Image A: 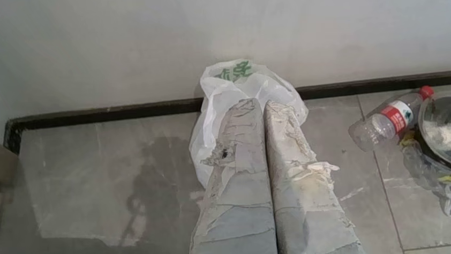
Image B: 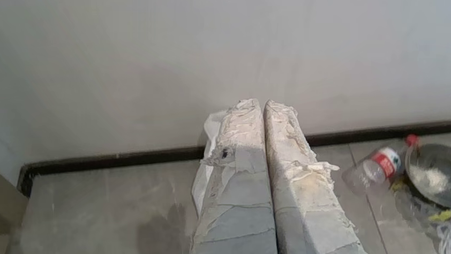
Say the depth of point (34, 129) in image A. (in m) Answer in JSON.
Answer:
{"value_m": 0.821}
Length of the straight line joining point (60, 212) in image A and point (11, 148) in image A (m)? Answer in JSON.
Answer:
{"value_m": 0.199}
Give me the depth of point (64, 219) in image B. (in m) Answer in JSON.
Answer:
{"value_m": 0.798}
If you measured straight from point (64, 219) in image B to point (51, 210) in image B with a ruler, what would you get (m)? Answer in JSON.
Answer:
{"value_m": 0.042}
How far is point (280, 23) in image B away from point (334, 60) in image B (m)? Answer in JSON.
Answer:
{"value_m": 0.151}
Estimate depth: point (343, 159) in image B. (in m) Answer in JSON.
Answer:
{"value_m": 0.875}
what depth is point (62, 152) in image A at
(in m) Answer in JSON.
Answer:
{"value_m": 0.793}
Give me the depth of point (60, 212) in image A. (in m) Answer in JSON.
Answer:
{"value_m": 0.730}
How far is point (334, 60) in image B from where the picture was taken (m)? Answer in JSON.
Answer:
{"value_m": 0.677}
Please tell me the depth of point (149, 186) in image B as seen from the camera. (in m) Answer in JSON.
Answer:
{"value_m": 0.845}
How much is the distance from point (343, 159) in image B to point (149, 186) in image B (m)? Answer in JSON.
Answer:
{"value_m": 0.489}
